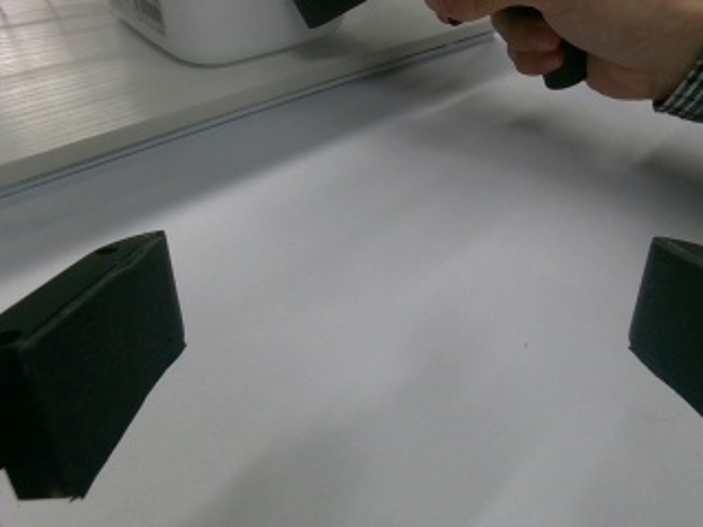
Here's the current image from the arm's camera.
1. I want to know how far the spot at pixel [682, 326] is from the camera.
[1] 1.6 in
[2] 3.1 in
2
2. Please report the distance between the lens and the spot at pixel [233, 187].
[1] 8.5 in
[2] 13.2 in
1
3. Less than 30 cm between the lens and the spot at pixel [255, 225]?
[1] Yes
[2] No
1
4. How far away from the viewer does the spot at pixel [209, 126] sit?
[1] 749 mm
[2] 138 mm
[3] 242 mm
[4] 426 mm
3
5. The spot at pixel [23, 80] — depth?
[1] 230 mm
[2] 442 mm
1
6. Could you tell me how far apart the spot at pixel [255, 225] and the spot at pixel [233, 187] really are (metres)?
0.026 m
